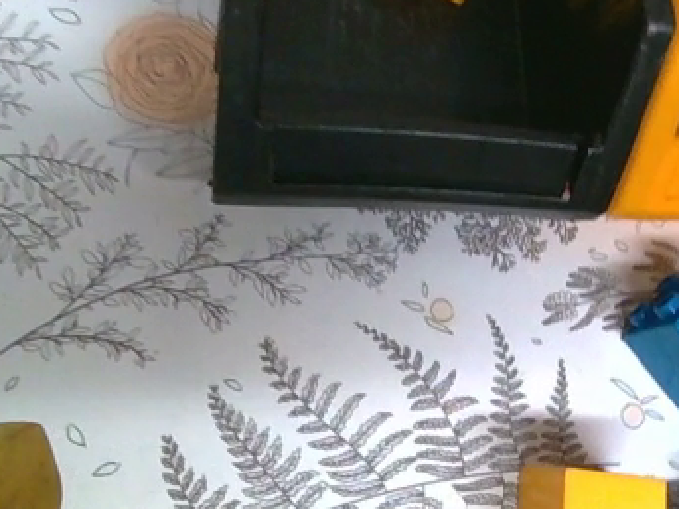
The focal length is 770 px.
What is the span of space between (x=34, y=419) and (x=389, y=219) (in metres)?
0.116

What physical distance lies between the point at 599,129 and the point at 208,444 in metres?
0.144

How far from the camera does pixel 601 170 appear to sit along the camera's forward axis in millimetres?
221

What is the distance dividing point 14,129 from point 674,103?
7.64 inches

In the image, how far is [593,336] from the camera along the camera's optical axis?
0.255 m

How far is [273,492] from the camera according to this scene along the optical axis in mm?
226

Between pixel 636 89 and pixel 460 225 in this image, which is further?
pixel 460 225

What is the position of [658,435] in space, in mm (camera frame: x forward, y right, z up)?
(252, 106, -60)

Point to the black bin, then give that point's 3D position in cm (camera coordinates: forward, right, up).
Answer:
(377, 73), at (26.0, 1.3, 6.2)

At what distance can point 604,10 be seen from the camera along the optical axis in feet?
0.718

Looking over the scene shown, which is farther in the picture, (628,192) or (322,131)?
(628,192)

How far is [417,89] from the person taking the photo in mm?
262

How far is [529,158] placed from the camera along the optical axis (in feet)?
0.724

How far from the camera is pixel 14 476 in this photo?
93 millimetres

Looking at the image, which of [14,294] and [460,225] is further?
[460,225]

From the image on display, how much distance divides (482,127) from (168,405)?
118 mm

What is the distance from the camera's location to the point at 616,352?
25.6cm

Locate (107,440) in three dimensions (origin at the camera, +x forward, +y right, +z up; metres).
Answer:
(0.222, -0.062, -0.050)
